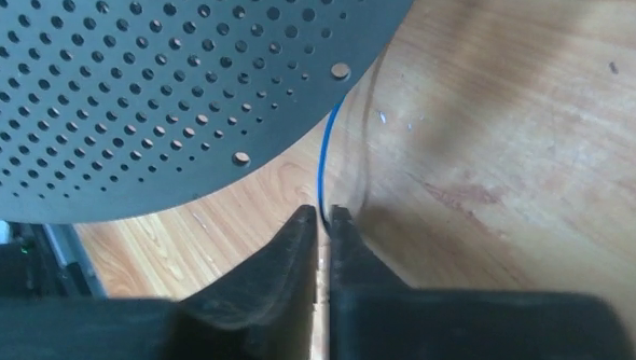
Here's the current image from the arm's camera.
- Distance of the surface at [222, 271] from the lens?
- The surface at [222, 271] is at a depth of 21.6 cm.
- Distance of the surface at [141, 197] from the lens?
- The surface at [141, 197] is at a depth of 11.6 cm.
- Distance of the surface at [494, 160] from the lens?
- The surface at [494, 160] is at a depth of 11.6 cm.
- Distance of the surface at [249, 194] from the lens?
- The surface at [249, 194] is at a depth of 19.7 cm.
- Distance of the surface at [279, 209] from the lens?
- The surface at [279, 209] is at a depth of 18.2 cm.
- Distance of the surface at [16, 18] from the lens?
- The surface at [16, 18] is at a depth of 9.5 cm.
